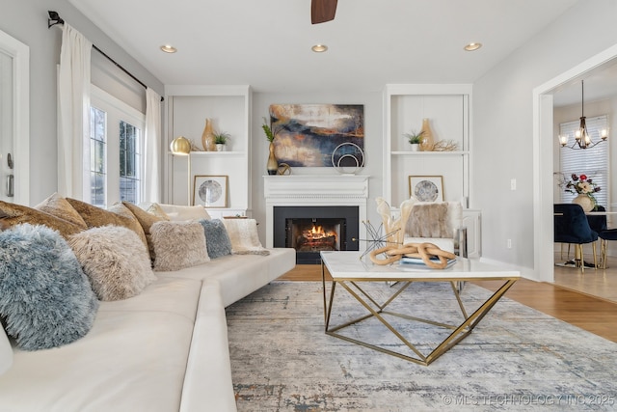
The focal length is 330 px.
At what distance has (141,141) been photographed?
13.8 ft

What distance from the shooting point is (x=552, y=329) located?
198 cm

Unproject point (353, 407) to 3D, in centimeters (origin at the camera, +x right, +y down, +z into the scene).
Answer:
(16, 72, 119)

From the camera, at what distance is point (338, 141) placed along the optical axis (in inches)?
196

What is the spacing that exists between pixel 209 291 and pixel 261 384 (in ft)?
1.54

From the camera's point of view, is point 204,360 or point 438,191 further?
point 438,191

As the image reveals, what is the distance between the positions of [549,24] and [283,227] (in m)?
3.79

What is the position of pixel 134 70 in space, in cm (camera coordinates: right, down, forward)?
(-207, -160, 396)

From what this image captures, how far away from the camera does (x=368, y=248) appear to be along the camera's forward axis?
6.64 ft

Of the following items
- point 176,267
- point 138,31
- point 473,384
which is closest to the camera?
point 473,384

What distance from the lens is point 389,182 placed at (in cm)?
473

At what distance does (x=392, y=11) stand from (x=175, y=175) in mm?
3547

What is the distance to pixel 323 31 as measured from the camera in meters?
3.29

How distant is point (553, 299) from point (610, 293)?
671 millimetres

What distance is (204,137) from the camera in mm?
4773

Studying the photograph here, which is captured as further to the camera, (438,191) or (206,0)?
(438,191)

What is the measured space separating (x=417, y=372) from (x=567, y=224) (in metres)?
3.84

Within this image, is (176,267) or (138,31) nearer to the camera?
(176,267)

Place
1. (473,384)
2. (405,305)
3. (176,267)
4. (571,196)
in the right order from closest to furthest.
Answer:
(473,384)
(176,267)
(405,305)
(571,196)

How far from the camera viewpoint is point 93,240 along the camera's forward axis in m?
1.34

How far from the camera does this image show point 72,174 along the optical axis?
278 centimetres

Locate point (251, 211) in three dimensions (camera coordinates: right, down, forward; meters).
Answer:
(-0.85, 0.09, 4.93)

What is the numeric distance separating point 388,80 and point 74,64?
359 centimetres
